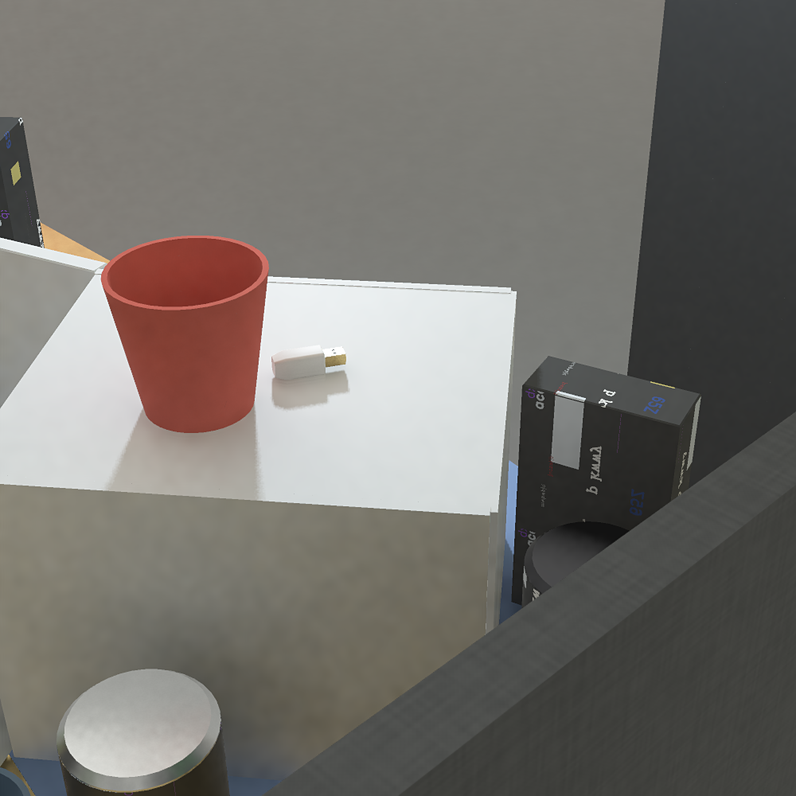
[INFO] the plug at (x=306, y=361) range from camera: 67.8 cm
[INFO] the cup at (x=192, y=344) range from camera: 60.3 cm
[INFO] pixel (x=499, y=20) range from camera: 506.5 cm
[INFO] pixel (x=696, y=320) range from camera: 212.1 cm
